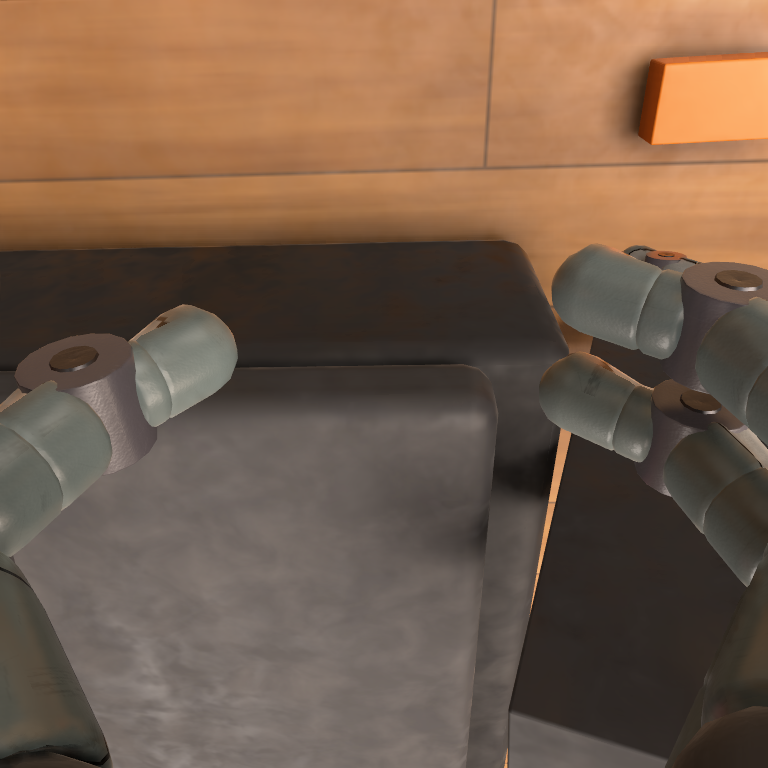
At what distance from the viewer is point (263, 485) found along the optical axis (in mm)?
390

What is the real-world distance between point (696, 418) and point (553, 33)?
486 mm

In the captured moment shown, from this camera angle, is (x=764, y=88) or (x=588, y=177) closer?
(x=764, y=88)

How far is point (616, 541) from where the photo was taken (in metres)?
0.364

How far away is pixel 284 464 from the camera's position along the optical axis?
0.379 meters

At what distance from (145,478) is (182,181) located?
11.90 inches

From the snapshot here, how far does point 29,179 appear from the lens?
56.3 cm

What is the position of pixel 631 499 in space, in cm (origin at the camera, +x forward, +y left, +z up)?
(39.2, -15.9, -7.4)

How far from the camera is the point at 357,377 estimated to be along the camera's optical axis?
1.247 ft

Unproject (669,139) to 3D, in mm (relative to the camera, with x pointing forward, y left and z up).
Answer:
(499, -233, 200)

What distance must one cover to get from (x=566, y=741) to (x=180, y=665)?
1.138 ft

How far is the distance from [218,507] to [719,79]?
492 mm

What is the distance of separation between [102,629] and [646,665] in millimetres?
400

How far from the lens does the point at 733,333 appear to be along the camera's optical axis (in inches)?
3.40

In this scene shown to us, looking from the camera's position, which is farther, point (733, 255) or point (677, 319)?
point (733, 255)

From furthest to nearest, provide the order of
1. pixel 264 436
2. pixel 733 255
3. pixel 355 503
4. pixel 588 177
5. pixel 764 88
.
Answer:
pixel 733 255 > pixel 588 177 > pixel 764 88 > pixel 355 503 > pixel 264 436

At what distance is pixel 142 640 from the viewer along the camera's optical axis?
489 millimetres

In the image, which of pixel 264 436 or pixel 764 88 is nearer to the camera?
pixel 264 436

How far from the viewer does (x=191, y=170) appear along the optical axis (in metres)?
0.555

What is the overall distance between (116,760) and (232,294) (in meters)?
0.483

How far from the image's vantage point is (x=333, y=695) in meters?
0.529

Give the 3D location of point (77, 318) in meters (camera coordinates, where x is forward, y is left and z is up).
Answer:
(0.459, 0.231, 0.049)

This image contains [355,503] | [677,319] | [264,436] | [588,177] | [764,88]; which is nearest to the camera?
[677,319]
